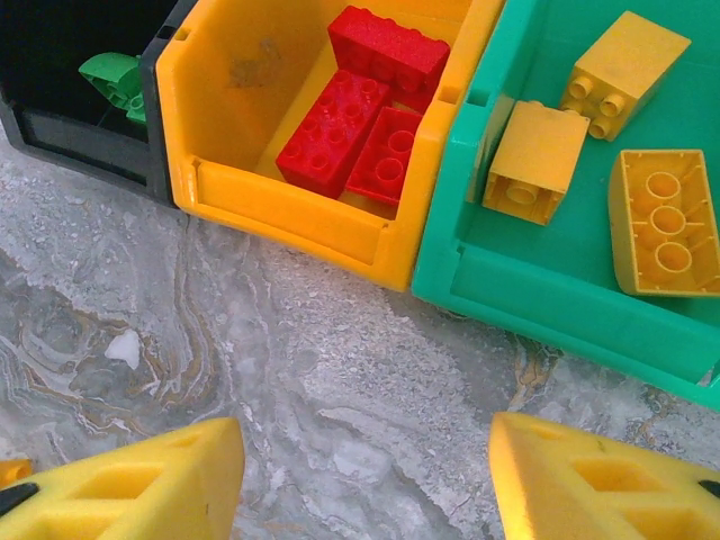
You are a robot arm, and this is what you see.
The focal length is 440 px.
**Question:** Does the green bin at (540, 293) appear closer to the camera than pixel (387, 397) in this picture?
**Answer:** Yep

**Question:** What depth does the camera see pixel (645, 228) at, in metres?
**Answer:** 0.177

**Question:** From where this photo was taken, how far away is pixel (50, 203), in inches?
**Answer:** 10.6

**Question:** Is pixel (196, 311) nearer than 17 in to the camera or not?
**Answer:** Yep

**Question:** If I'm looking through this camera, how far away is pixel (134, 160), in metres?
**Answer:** 0.212

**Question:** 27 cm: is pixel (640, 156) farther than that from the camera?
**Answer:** Nope

